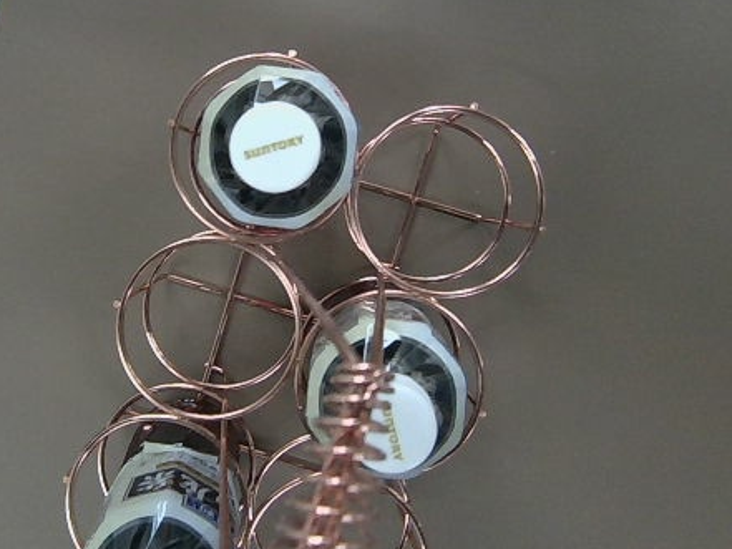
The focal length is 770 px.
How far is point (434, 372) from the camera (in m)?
0.320
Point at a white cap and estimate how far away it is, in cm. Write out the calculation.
Location: (276, 141)
Edges: (229, 147), (321, 147)
Span in the image = 321 - 229 = 92 px
Actual span: about 3.6 cm
Distance = focal length * actual span / span in the image = 770 * 3.6 / 92 = 30.1 cm
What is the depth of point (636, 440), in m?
0.444
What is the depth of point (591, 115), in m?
0.435
